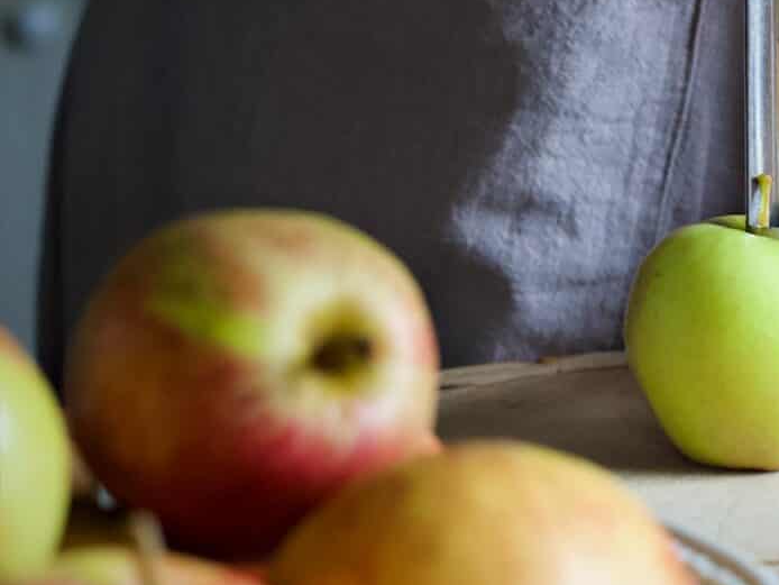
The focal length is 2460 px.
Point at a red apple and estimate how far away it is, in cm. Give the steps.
Pixel: (250, 373)
Edges: (79, 441), (423, 303)
Apparent size = sqrt((423 - 79)^2 + (441 - 303)^2) = 371 px
Actual size ≈ 7.5 cm
Depth = focal length * actual size / apparent size = 2460 * 7.5 / 371 = 49.7 cm
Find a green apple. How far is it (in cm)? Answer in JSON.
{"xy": [754, 343], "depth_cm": 70.5}
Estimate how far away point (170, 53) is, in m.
0.951
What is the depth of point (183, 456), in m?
0.494
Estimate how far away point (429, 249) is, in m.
0.829
